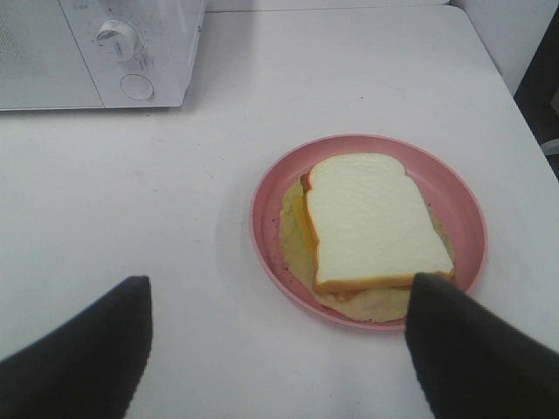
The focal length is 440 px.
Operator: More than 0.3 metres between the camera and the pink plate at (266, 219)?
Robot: yes
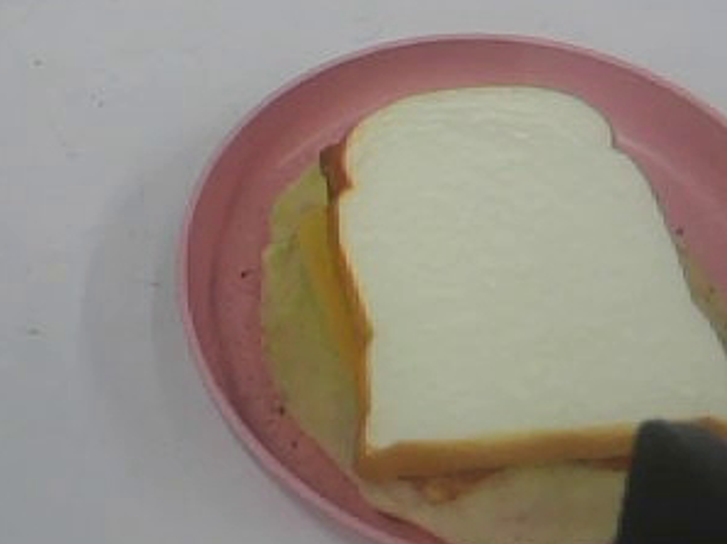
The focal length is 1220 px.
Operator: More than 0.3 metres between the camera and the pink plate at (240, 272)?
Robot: yes
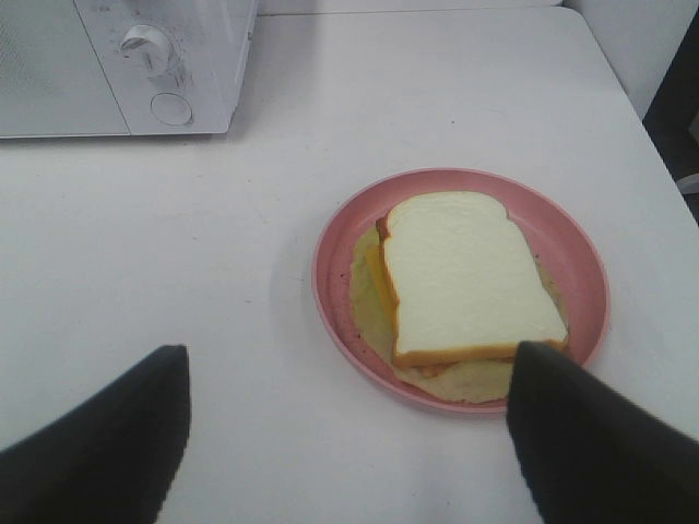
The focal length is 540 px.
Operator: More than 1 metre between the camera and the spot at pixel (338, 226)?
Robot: no
